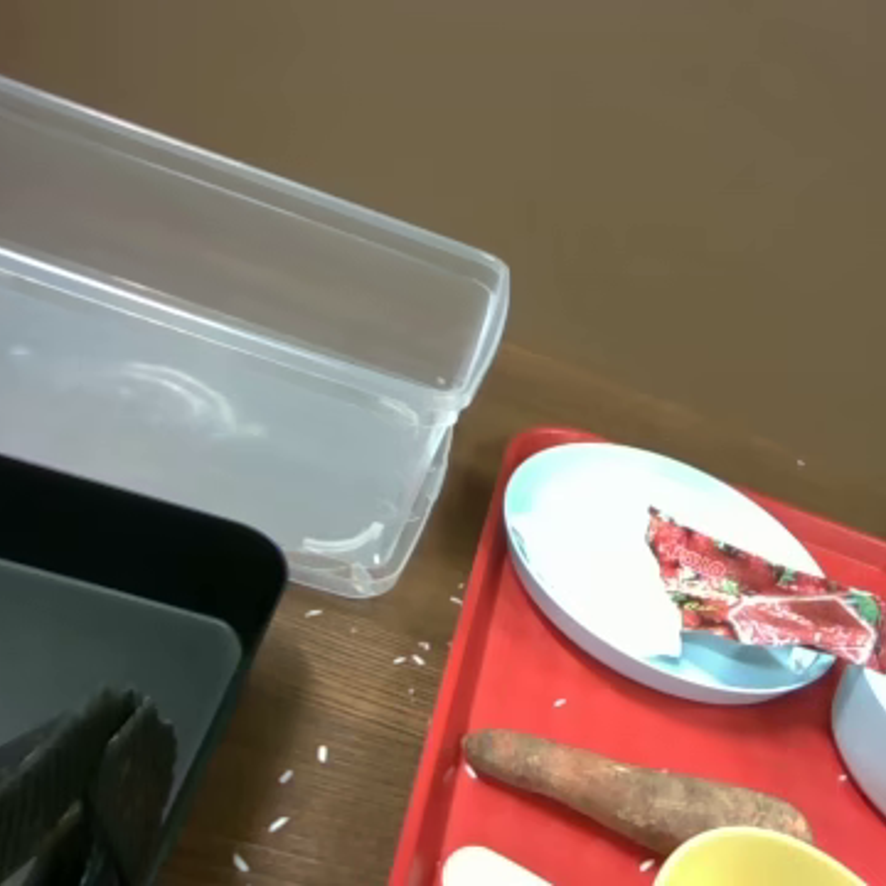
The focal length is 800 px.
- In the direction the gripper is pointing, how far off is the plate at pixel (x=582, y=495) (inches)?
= 12.8
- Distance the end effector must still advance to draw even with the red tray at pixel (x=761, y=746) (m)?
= 0.184
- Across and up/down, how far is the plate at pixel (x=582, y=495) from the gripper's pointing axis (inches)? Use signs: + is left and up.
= [-0.6, -6.0]
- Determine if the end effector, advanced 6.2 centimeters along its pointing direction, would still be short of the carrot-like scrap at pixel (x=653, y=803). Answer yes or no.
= Yes
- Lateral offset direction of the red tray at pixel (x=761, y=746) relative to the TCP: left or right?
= right
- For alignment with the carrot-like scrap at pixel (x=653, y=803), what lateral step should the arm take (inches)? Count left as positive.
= -1.4
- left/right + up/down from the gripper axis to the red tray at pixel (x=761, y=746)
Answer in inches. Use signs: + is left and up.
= [-3.6, -7.8]
